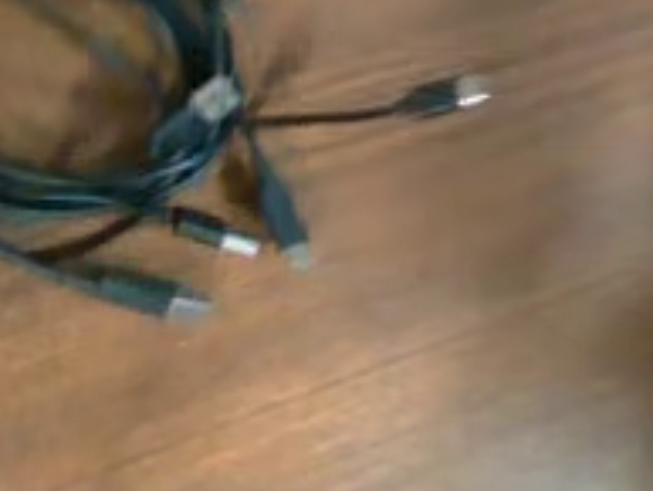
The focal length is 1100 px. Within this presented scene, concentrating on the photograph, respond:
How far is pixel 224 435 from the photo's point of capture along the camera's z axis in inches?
14.87

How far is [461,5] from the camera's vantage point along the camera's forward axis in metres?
0.406

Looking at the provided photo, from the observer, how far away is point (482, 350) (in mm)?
401

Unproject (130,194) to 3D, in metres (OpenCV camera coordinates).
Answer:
(-0.066, -0.017, 0.370)

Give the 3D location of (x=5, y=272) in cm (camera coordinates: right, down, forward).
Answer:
(-10.7, 0.9, 36.3)

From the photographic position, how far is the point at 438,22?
40.3 cm

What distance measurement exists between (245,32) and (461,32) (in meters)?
0.081

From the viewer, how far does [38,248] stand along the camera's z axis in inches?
14.40

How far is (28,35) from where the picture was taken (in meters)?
0.368

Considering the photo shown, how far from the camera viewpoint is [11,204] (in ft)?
1.189

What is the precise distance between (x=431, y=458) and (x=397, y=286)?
63 mm

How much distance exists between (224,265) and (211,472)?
7.1 centimetres

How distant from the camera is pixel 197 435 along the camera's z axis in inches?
14.78

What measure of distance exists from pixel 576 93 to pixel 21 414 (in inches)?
9.11

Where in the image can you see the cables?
(49, 103)
